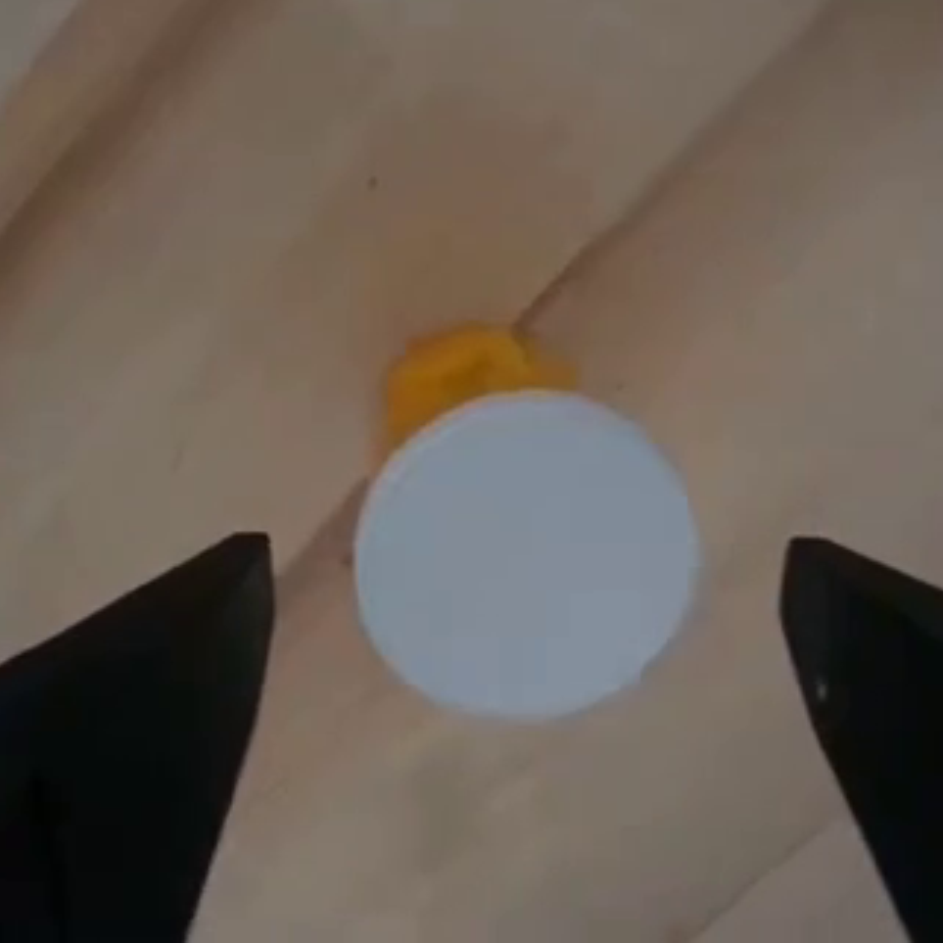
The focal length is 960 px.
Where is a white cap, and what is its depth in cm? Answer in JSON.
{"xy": [527, 542], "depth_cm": 12.0}
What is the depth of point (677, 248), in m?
0.179
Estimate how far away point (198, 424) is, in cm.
18.1
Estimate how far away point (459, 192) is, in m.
0.172
